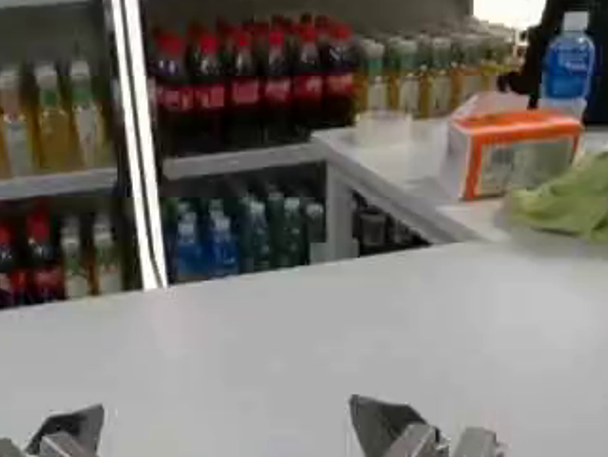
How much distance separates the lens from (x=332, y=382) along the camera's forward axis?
46.3cm

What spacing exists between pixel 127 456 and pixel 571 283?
472mm

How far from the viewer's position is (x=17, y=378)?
1.410ft

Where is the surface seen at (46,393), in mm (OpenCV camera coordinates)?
(-182, 116, 416)

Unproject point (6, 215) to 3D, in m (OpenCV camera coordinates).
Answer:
(-0.670, -0.033, 1.342)

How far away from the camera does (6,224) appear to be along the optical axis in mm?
1299

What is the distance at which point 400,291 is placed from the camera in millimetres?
616

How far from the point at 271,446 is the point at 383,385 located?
4.29 inches

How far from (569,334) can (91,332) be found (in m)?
0.402

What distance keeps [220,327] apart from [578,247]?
43.8cm

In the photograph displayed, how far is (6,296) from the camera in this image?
125.5 centimetres

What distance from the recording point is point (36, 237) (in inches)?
48.97

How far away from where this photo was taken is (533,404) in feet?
1.497

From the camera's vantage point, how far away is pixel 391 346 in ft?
1.699

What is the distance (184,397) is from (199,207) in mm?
1046

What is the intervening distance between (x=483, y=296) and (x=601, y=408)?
17.2 cm

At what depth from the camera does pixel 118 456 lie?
1.201 feet

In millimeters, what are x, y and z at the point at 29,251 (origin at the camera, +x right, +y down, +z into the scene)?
(-577, 45, 1253)
